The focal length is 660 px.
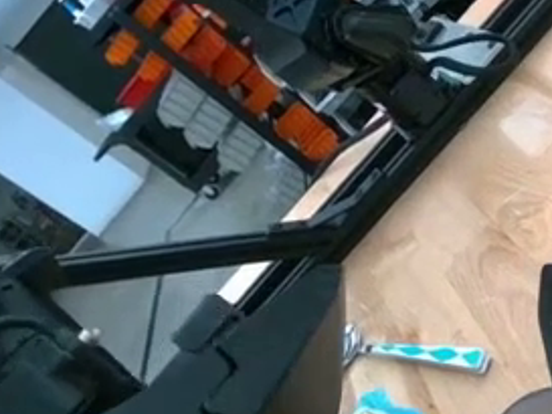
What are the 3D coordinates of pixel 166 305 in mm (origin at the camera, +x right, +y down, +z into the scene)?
(-568, 531, 3691)

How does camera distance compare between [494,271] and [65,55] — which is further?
[65,55]

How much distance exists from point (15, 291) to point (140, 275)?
156mm

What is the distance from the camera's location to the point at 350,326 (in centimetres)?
47.9

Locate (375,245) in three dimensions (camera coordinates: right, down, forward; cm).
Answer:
(8.1, 3.1, 52.4)

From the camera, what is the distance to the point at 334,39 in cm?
48.3

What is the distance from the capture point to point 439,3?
6.752 ft

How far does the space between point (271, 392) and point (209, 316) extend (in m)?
0.293

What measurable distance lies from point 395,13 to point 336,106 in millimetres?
1669

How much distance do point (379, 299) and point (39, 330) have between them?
222 millimetres

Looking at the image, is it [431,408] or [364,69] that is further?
[364,69]

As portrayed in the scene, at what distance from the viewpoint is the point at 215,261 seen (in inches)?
21.52

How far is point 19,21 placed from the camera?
15.222ft

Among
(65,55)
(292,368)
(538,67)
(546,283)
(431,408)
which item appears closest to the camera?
(292,368)

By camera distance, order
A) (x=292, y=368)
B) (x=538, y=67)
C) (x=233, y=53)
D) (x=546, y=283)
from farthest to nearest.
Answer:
(x=233, y=53) → (x=538, y=67) → (x=546, y=283) → (x=292, y=368)

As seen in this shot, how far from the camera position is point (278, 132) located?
102.74 inches

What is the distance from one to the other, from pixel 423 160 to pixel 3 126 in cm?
479.4

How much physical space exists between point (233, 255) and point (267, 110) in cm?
208.7

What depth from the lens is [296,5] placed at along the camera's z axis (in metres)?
0.481

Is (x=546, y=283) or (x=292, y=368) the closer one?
(x=292, y=368)

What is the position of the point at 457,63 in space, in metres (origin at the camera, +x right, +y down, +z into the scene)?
(0.154, -0.121, 0.532)

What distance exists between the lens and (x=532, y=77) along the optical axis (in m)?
0.477

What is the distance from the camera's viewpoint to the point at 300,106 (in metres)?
2.544
